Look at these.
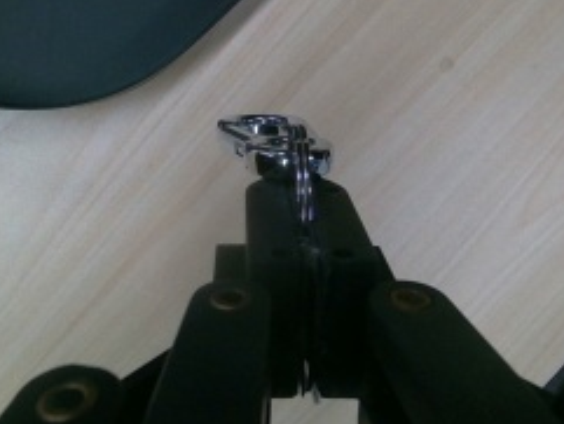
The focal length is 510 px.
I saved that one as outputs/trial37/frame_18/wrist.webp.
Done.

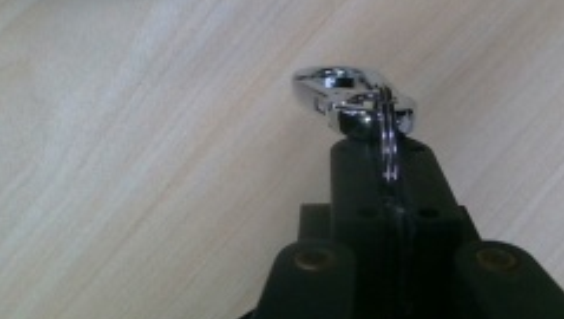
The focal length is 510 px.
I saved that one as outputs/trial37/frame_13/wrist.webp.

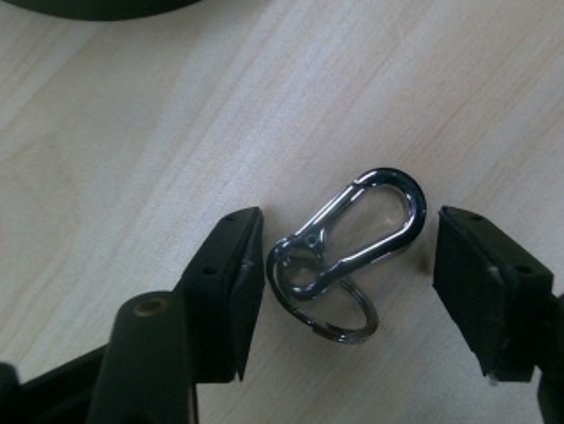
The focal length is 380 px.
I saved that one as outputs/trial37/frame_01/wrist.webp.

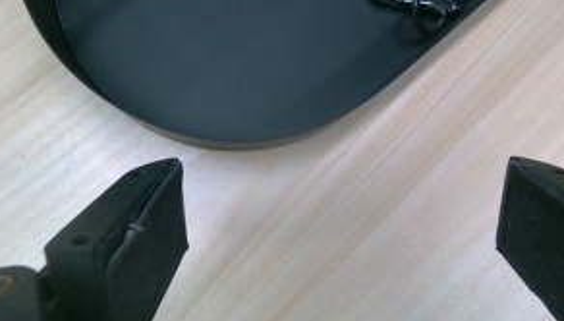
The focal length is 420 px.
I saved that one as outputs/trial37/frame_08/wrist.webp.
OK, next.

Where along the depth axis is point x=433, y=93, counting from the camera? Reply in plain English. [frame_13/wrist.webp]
As far as I can tell, point x=433, y=93 is 18.3 cm from the camera.
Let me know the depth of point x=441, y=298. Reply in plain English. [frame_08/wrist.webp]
The image puts point x=441, y=298 at a depth of 17.7 cm.
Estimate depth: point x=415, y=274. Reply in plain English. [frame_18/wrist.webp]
From where the picture was taken, point x=415, y=274 is about 23.5 cm away.
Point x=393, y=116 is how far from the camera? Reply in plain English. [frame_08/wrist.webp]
The scene depth at point x=393, y=116 is 18.2 cm.
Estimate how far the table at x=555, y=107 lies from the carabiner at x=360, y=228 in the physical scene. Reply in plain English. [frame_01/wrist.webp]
A straight line from the carabiner at x=360, y=228 to the table at x=555, y=107 would be 6.8 cm long.
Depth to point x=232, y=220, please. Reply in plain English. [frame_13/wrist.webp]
Point x=232, y=220 is at a depth of 18.7 cm.
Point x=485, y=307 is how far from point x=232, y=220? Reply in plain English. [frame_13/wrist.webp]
Going straight from point x=232, y=220 to point x=485, y=307 covers 13.2 cm.
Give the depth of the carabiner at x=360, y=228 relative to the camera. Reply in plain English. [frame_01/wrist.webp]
The distance from the camera to the carabiner at x=360, y=228 is 11.0 cm.
